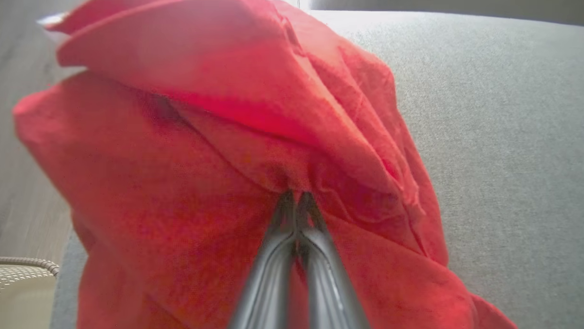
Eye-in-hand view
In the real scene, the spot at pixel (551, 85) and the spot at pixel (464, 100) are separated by 0.09 m, point to point.
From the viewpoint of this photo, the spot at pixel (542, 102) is 0.17 m away.
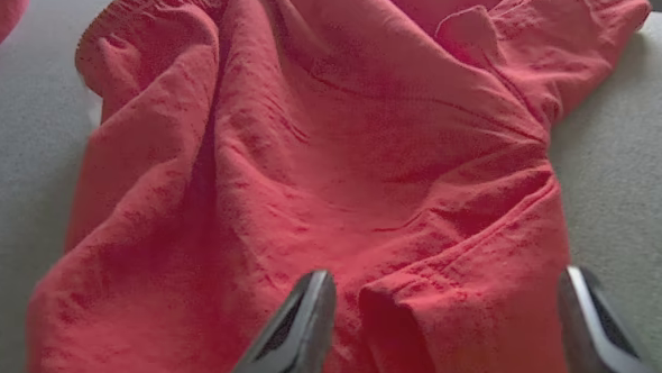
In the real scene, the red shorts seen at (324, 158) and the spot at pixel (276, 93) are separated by 0.04 m, point to point.
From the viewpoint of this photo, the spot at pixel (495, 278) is 0.14 m away.
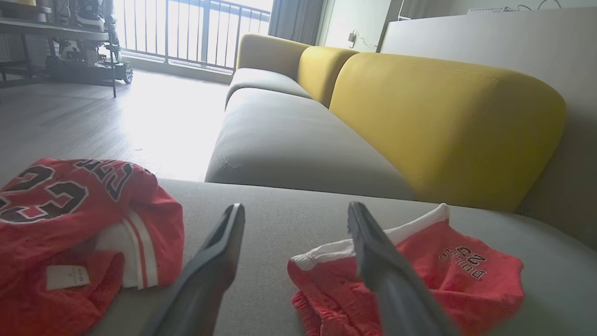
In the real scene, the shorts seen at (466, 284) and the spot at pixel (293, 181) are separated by 0.43 m, point to point.
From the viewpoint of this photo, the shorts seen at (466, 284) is 0.30 m away.
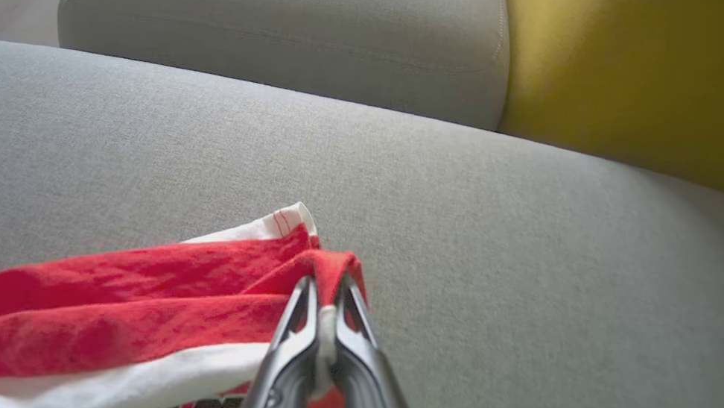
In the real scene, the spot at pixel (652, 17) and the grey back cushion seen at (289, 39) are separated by 0.33 m, point to point.
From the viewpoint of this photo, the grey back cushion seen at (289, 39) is 0.42 m away.
